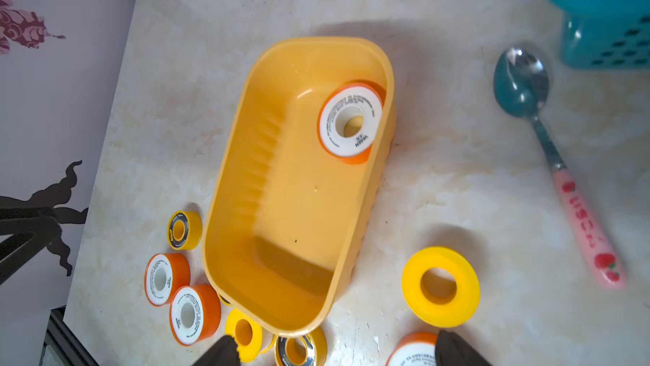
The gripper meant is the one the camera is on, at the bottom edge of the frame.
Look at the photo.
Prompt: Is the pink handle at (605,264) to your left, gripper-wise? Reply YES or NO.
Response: NO

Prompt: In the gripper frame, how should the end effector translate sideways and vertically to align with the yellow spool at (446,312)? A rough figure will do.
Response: 8 cm to the right and 6 cm down

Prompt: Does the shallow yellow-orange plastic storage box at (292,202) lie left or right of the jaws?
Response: Left

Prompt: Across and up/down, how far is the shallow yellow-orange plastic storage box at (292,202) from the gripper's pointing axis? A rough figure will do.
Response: 6 cm to the left and 4 cm down

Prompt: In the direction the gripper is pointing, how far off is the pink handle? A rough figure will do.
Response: Around 7 cm

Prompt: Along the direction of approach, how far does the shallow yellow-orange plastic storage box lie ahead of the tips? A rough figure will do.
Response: Around 21 cm

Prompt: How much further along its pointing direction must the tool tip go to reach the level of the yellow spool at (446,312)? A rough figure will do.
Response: Around 8 cm

